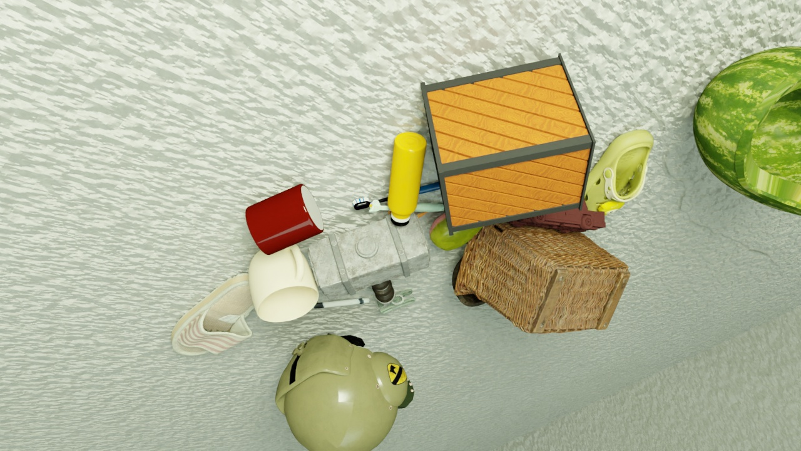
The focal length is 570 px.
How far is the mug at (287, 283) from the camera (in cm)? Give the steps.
Opposite edges: (286, 247), (286, 321)
True size parallel to the image plane ≈ 11.3 cm
Size in the image = 321 - 247 = 74 px
Distance from the camera = focal length × true size / size in the image = 570 × 11.3 / 74 = 87.0 cm
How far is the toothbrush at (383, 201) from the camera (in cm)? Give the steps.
Opposite edges: (353, 208), (439, 189)
True size parallel to the image plane ≈ 13.3 cm
Size in the image = √((439 - 353)² + (208 - 189)²) = 88 px
Distance from the camera = focal length × true size / size in the image = 570 × 13.3 / 88 = 86.1 cm
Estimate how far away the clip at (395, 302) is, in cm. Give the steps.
Opposite edges: (377, 305), (412, 292)
True size parallel to the image plane ≈ 7.6 cm
Size in the image = √((412 - 377)² + (305 - 292)²) = 37 px
Distance from the camera = focal length × true size / size in the image = 570 × 7.6 / 37 = 117.1 cm
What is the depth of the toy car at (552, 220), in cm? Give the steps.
Opposite edges: (512, 225), (603, 212)
True size parallel to the image plane ≈ 15.4 cm
Size in the image = √((603 - 512)² + (225 - 212)²) = 92 px
Distance from the camera = focal length × true size / size in the image = 570 × 15.4 / 92 = 95.4 cm
